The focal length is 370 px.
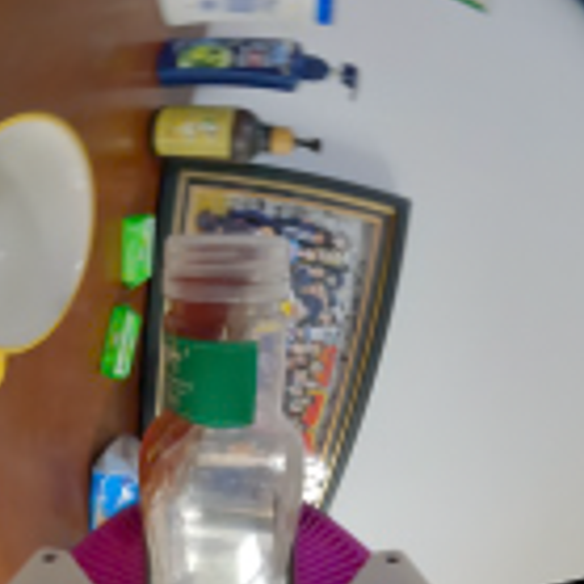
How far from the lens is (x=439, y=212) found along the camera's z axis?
0.556 metres

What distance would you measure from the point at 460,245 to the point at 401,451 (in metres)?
0.380

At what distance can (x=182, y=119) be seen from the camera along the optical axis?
378 mm

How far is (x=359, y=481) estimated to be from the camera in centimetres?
62.7

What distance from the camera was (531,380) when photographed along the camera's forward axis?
1.970ft

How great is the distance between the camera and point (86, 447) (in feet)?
1.118

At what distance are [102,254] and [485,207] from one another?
577 millimetres

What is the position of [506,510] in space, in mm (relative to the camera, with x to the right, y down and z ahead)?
(556, 477, 651)

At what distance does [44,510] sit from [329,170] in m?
0.581

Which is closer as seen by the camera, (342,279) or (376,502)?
(342,279)

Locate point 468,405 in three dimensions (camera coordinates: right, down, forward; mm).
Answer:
(339, 191, 605)

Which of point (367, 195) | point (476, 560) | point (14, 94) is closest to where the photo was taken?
point (14, 94)

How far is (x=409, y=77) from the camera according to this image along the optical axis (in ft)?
1.700

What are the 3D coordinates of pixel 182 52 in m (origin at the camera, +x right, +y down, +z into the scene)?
(-0.109, -0.293, 0.352)

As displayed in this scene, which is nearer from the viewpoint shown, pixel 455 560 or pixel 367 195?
pixel 367 195

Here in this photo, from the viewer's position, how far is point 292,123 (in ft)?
1.752

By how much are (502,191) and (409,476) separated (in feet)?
1.828

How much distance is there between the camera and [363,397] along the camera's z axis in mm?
540

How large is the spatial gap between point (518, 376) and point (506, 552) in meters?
0.564

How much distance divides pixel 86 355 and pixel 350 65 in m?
0.445

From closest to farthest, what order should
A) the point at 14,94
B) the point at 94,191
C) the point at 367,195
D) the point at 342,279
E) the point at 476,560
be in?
1. the point at 14,94
2. the point at 94,191
3. the point at 367,195
4. the point at 342,279
5. the point at 476,560

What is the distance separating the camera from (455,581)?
2.258 feet

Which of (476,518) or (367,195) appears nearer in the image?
(367,195)
